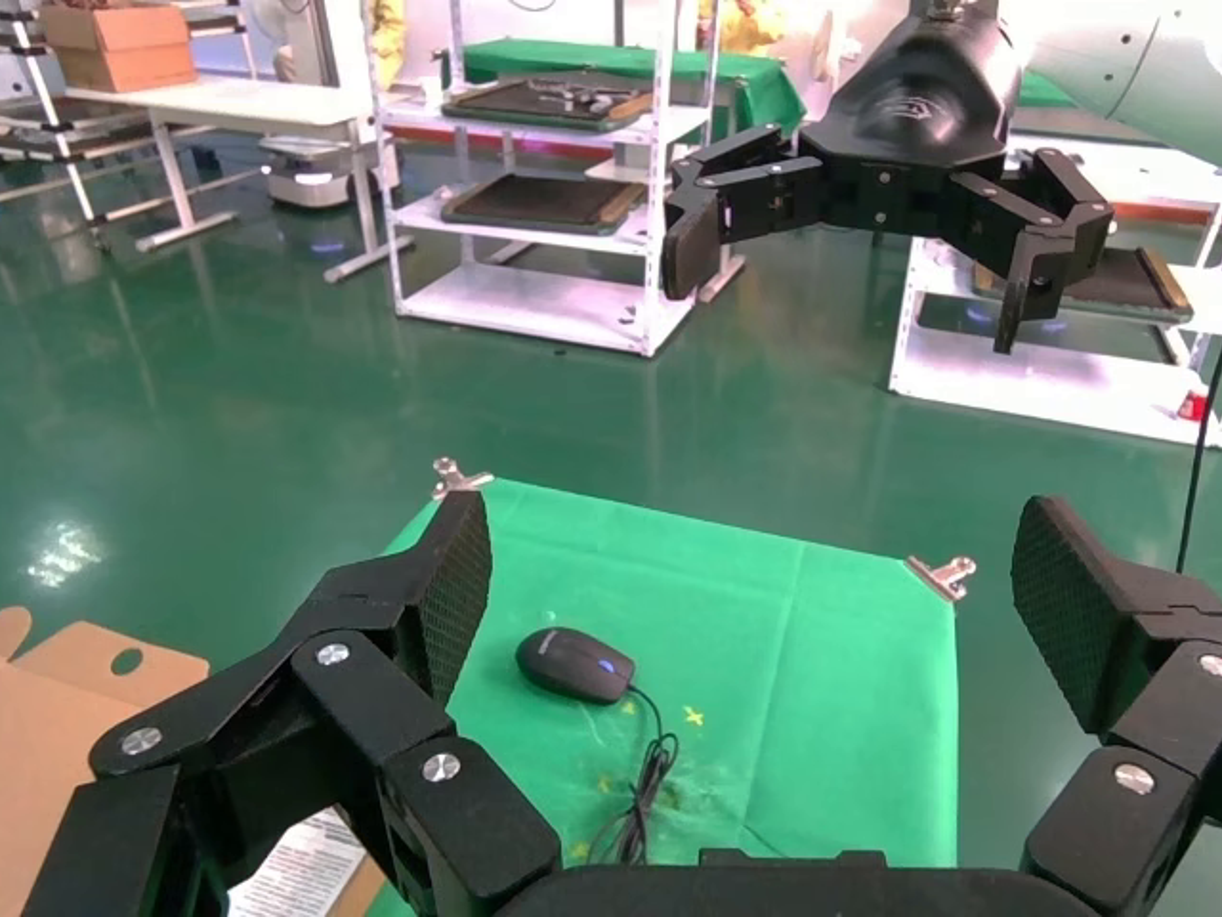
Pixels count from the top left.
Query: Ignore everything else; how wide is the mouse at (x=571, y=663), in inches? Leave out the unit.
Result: 2.0
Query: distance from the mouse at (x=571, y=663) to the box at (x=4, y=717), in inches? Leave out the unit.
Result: 16.8
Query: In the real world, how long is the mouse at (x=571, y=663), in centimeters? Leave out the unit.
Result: 9.5
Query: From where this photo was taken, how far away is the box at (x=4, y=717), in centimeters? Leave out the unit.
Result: 62.4
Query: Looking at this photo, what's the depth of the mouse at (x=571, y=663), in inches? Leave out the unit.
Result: 26.6
